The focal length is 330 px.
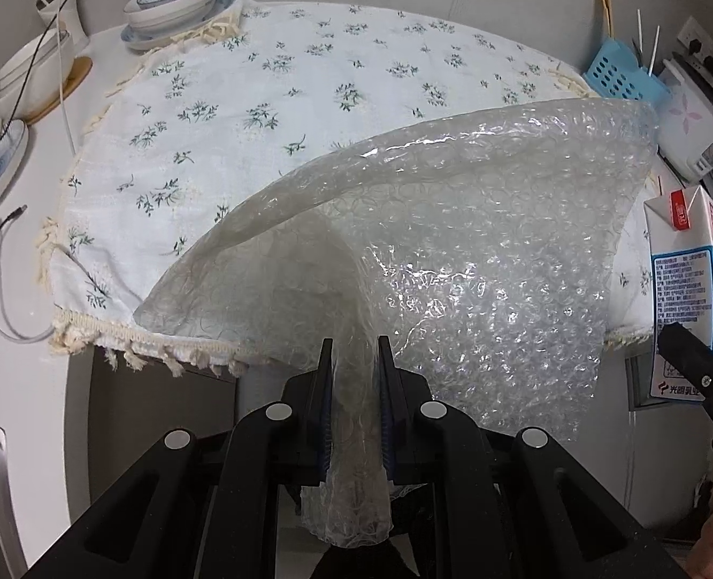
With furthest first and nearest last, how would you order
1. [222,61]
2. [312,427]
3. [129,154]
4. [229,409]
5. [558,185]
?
[229,409], [222,61], [129,154], [558,185], [312,427]

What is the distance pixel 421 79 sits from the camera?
349 mm

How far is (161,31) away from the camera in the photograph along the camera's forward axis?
0.30 m

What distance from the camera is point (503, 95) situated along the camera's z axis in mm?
367

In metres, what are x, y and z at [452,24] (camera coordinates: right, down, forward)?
(0.177, -0.475, 0.434)

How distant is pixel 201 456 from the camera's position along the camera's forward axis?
67 millimetres

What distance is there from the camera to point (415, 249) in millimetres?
134

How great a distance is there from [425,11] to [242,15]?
0.32 metres

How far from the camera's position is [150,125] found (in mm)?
279

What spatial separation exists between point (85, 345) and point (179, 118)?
0.25 metres

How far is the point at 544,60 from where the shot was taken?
0.45 meters

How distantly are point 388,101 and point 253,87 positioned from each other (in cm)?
15.5

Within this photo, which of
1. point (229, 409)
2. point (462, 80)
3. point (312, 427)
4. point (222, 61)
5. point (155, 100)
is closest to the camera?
point (312, 427)

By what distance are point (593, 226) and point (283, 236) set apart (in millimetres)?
147

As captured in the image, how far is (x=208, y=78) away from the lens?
0.31 m

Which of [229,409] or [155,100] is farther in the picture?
[229,409]

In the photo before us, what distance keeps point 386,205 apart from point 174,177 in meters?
0.23

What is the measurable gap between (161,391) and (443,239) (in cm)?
63.3

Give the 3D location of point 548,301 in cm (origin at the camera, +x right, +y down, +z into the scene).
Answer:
(8.8, 0.6, 13.4)

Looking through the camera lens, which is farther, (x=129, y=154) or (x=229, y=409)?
(x=229, y=409)

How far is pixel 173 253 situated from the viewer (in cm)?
23.3

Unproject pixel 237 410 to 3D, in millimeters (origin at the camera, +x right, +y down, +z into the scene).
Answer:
(-363, 374, 917)

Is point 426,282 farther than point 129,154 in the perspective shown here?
No
